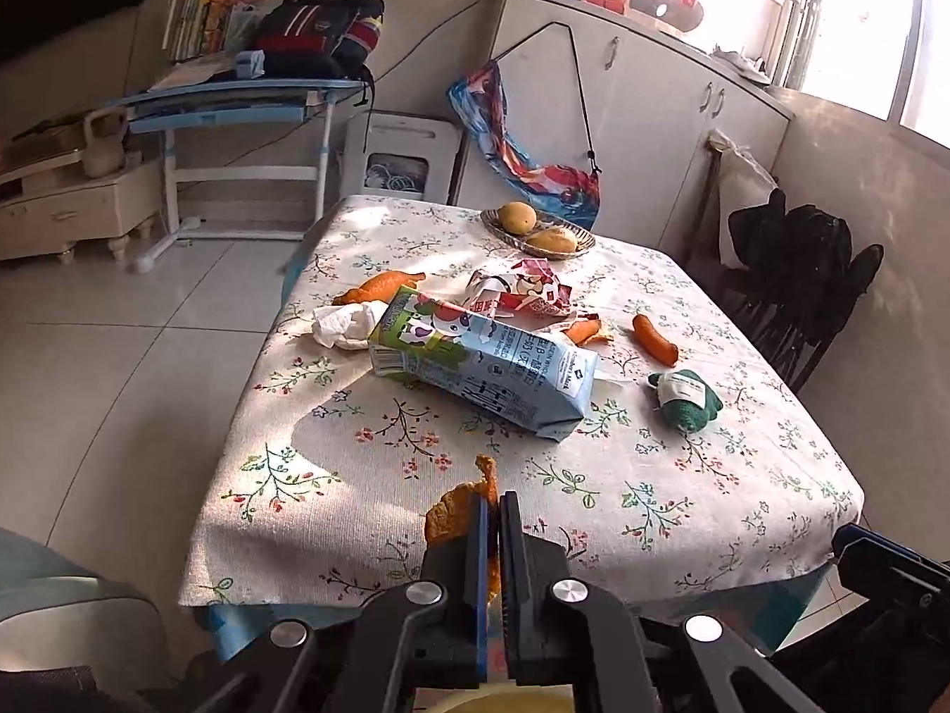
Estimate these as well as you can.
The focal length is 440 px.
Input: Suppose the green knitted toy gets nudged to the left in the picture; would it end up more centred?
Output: yes
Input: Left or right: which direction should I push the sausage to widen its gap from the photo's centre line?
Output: right
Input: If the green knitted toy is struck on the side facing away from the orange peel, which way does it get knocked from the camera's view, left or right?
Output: left
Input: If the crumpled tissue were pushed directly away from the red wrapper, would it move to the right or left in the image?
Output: left
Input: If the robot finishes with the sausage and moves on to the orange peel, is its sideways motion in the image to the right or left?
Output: left
